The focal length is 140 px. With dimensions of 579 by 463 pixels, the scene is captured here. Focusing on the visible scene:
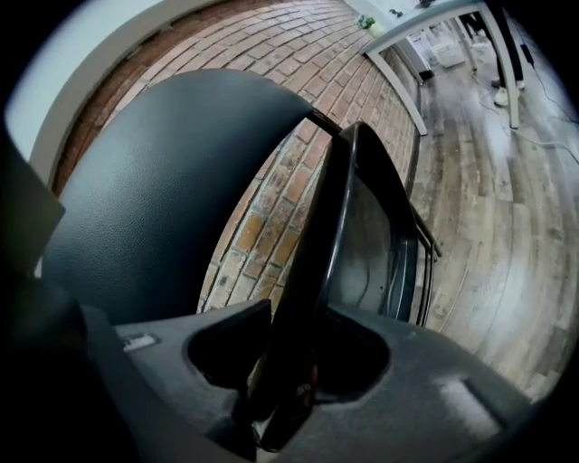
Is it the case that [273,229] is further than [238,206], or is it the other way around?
[273,229]

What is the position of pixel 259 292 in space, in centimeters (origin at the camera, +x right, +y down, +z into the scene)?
(-9.6, 18.3, 40.1)

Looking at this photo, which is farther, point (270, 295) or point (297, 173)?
point (270, 295)

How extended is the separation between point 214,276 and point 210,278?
14mm

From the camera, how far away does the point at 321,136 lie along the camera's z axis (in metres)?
0.39

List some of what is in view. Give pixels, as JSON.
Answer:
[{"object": "rounded backrest", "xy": [154, 181]}, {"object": "thin seat panel", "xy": [361, 234]}]

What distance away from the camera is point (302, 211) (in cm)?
40.8

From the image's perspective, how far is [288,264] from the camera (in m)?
0.42

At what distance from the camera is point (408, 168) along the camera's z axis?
644 millimetres

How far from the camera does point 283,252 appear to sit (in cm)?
40.9

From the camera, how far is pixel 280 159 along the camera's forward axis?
1.153ft

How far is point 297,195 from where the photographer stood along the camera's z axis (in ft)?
1.29

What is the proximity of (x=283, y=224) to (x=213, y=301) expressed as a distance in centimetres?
30.9

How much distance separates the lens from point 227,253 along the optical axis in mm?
345

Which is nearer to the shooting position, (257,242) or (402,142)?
(257,242)

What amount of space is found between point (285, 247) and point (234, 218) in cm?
16.7

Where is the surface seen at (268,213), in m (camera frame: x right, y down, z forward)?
(-0.060, -0.053, 0.369)

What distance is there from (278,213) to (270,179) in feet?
0.32
